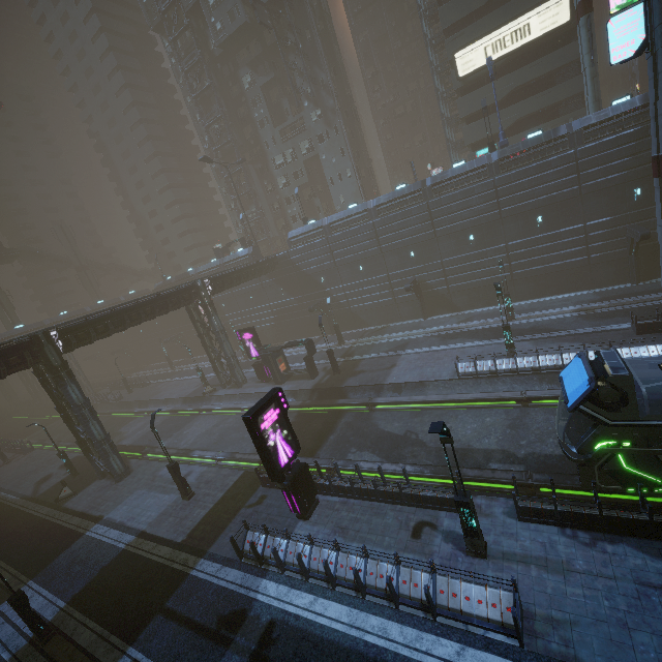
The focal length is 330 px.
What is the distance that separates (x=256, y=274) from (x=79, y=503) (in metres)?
26.5

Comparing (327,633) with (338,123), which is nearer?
(327,633)

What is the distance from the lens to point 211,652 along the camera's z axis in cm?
1127

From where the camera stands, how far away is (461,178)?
3142cm

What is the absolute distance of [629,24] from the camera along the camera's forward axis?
1523 cm

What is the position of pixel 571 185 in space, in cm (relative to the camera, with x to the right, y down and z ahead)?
(2001, -1209, 2755)

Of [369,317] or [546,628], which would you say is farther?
[369,317]

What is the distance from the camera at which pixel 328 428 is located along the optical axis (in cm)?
2428

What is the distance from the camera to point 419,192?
33281 mm

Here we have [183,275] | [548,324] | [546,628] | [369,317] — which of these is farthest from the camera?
[183,275]

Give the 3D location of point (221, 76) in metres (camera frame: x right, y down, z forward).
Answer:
(-17.17, -40.13, 52.09)

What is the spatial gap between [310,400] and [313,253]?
1996cm

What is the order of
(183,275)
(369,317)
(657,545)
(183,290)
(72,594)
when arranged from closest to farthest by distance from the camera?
(657,545) < (72,594) < (183,290) < (369,317) < (183,275)

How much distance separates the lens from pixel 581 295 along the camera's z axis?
2928 centimetres

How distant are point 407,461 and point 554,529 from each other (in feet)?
25.7

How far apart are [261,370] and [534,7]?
44.8 m

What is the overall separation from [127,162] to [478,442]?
266ft

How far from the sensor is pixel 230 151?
54.8m

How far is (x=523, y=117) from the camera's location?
121ft

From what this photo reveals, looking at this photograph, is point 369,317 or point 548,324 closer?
point 548,324

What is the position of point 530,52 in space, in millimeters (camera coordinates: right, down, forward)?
(20998, -29398, 34906)

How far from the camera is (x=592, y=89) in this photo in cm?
2684

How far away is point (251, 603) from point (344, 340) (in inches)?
1131
